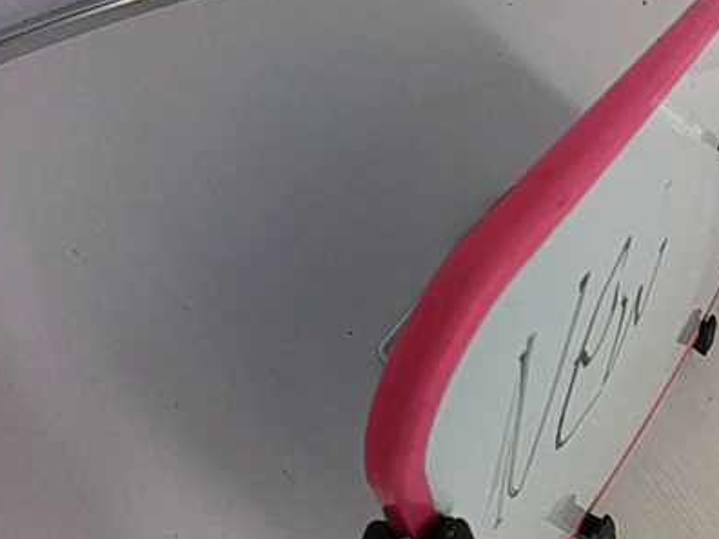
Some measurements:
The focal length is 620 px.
**what depth is the surface at (231, 327) at
Report lengths in millimetres. Answer in JSON.**
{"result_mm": 339}

**What's the z-distance of the tabletop at pixel (129, 274) from the camera in millimetres? Answer in JSON.**
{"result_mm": 342}

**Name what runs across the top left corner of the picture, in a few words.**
A shiny metallic strip or edge

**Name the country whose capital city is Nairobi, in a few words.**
Kenya

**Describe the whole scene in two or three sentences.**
A flexible-looking pinkish-red finger curves in from the right over a plain pale grey surface, with a whitish panel beside it that has dark handwritten marks. Part of a thin, pale rounded outline shows from behind the finger, and small dark specks dot the surface. A metallic strip crosses the top left corner.

**How long would a straight line from the surface at (37, 62) to the tabletop at pixel (129, 274) be in millimetres? Answer in JSON.**
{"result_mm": 193}

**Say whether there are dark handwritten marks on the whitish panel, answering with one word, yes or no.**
Yes

